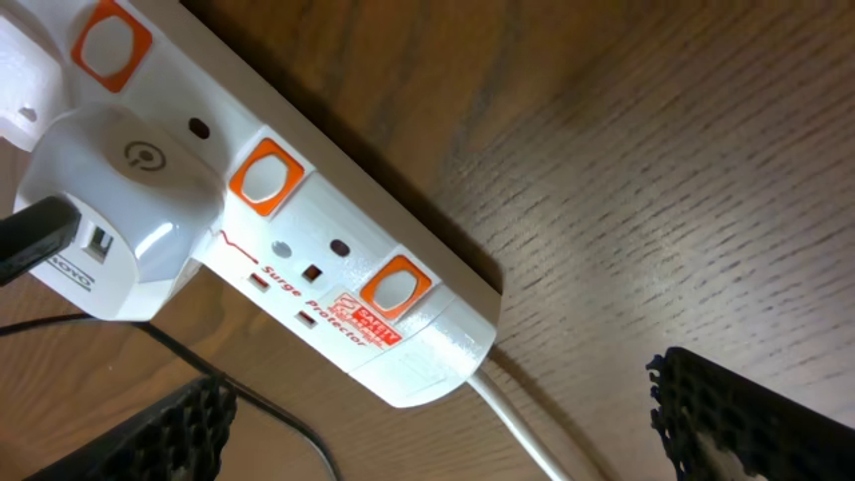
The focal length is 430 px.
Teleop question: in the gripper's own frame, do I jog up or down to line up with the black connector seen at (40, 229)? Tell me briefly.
It's up in the gripper's frame.
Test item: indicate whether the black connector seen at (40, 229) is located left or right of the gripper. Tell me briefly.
Left, as far as I can tell.
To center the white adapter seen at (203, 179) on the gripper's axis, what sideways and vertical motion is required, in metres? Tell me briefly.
Go 0.060 metres to the left and 0.036 metres up.
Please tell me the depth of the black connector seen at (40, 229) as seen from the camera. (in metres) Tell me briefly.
Approximately 0.099 metres.
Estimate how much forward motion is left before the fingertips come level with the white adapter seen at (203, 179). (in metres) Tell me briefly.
Approximately 0.042 metres.
